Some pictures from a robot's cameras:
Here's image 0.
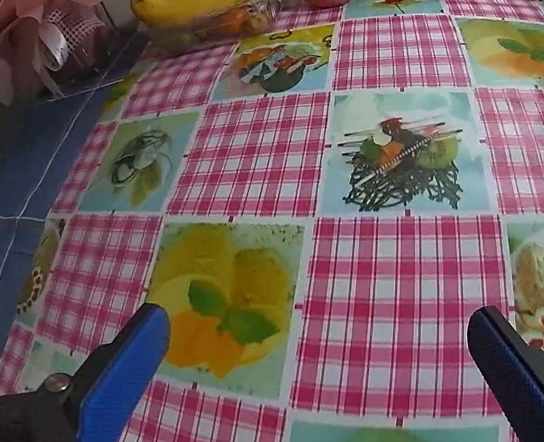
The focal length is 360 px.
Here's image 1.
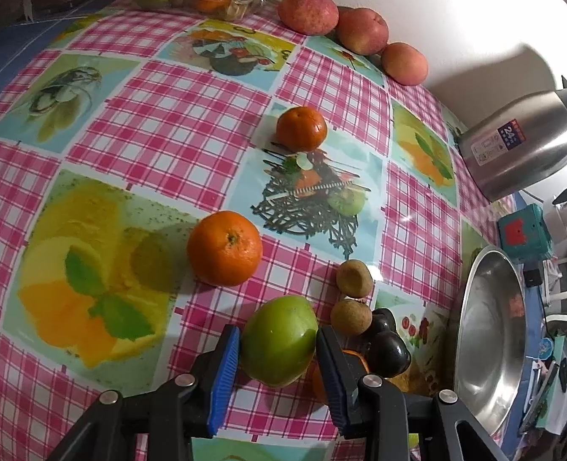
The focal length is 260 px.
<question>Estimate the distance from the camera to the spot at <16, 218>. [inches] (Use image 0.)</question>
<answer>It's roughly 14.6 in from the lens.</answer>
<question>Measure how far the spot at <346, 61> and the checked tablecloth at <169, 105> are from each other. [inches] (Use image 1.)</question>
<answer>roughly 9.5 in</answer>
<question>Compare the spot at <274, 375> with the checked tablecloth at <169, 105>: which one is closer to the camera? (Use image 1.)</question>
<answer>Pretty sure it's the spot at <274, 375>.</answer>
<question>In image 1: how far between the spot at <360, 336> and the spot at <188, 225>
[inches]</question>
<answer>Just about 5.4 in.</answer>
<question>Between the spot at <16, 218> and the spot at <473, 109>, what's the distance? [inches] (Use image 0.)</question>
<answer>They're about 20.0 in apart.</answer>
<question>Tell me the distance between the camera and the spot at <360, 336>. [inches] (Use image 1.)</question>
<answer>It's 6.6 in away.</answer>
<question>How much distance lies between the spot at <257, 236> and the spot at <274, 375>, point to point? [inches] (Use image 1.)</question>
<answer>About 2.8 in.</answer>
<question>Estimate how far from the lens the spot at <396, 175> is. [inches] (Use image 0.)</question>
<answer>That's 9.4 in.</answer>
